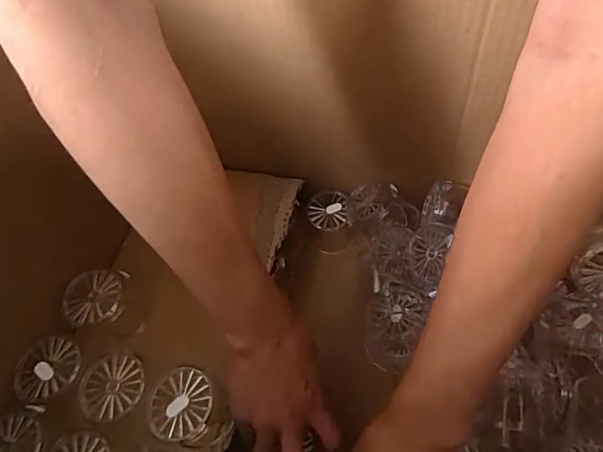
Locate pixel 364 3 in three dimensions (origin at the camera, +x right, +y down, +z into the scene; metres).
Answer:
(0.043, -0.151, 0.291)

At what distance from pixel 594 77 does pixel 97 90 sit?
198 millimetres

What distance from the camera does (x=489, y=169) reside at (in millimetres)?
211

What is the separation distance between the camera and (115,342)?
453 millimetres

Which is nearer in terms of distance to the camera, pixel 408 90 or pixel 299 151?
pixel 408 90

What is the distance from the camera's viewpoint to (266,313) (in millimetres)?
325

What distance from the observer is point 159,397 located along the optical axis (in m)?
0.379

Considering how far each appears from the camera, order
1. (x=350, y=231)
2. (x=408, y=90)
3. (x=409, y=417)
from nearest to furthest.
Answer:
1. (x=409, y=417)
2. (x=408, y=90)
3. (x=350, y=231)

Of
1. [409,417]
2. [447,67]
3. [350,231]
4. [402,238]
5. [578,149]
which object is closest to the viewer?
[578,149]

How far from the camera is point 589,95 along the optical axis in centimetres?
16.2

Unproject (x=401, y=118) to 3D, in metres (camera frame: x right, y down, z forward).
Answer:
(0.089, -0.095, 0.383)

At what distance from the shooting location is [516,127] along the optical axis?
0.636ft

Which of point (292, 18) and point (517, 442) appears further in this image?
point (517, 442)

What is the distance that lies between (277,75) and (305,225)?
19.9cm

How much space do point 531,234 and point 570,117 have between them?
54 mm

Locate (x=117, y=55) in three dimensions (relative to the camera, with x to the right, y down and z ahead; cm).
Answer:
(-7.7, -7.3, 19.3)

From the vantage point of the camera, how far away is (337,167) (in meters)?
0.474

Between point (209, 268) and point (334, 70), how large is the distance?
186mm

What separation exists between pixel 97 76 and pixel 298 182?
0.332 metres

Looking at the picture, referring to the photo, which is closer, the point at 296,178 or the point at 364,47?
the point at 364,47

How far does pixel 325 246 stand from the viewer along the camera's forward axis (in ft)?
1.761

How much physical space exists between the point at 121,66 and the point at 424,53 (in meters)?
0.211

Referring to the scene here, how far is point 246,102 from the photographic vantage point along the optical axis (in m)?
0.405
